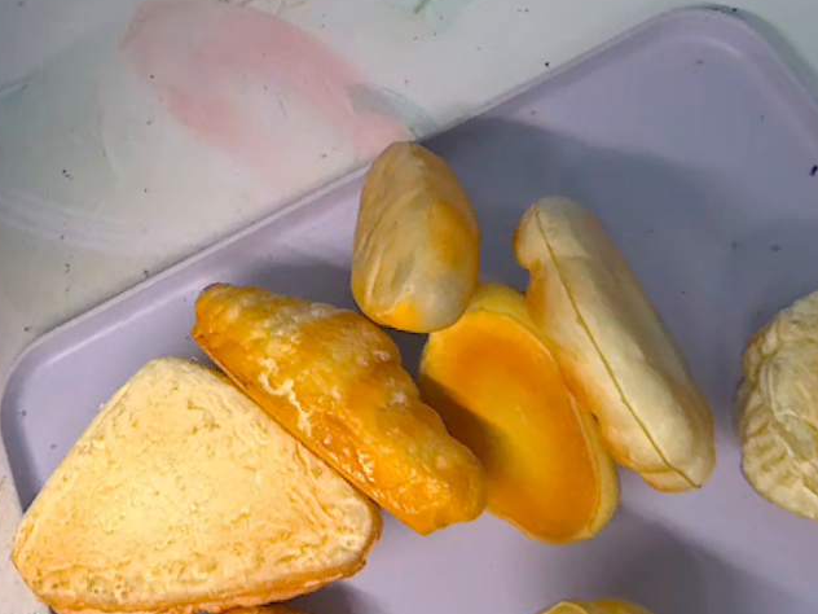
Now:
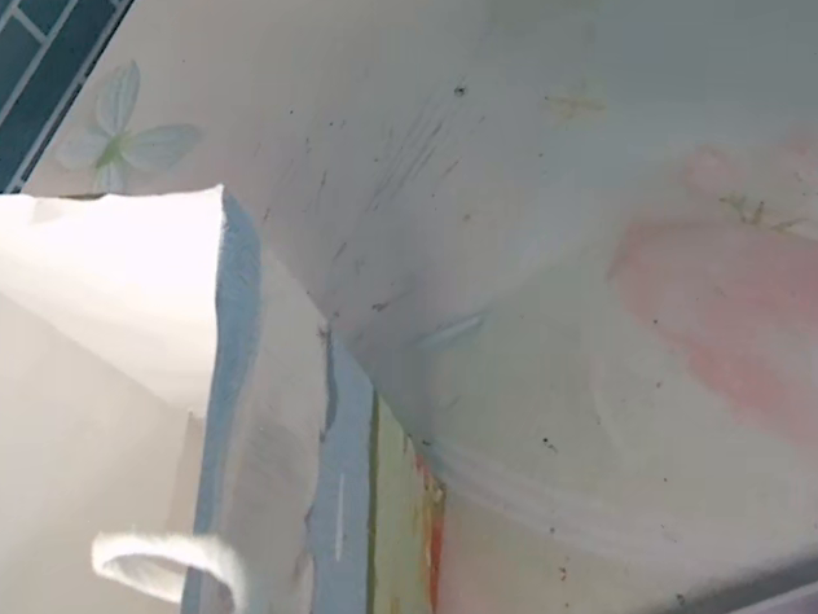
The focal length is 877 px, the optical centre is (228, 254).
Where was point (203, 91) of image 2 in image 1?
out of view
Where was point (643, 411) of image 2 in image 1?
[135, 142]
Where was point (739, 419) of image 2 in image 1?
[199, 142]
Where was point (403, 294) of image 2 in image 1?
out of view
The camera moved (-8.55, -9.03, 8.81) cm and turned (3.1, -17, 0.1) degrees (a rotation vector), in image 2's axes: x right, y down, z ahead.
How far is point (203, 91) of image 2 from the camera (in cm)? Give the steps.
Match in image 1: out of view, so can't triangulate
Depth ≈ 55.8 cm
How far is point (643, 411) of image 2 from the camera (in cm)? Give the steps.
Match in image 1: (135, 142)
Lens distortion: small, but non-square pixels can throw off triangulation
Depth ≈ 36.6 cm
